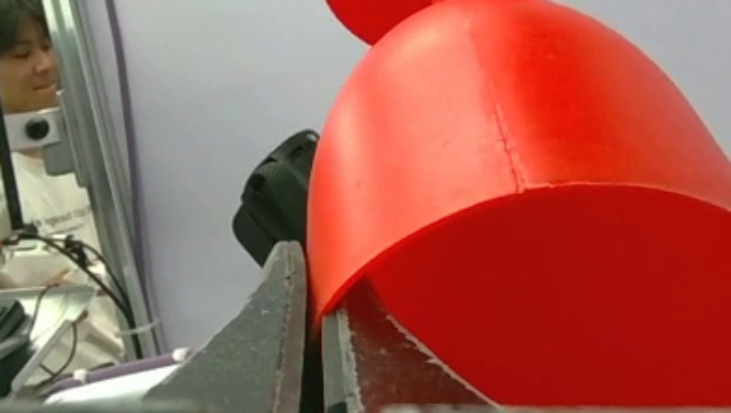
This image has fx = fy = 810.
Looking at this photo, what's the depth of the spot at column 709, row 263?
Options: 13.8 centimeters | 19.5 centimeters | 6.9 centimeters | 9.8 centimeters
13.8 centimeters
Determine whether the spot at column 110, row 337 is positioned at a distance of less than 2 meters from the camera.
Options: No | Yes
Yes
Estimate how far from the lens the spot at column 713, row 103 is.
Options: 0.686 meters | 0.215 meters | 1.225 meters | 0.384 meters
0.686 meters
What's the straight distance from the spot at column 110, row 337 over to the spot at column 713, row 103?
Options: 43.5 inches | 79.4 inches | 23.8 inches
23.8 inches
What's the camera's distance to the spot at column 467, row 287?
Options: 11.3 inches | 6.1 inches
6.1 inches
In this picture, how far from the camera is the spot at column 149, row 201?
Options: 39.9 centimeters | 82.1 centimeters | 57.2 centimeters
82.1 centimeters
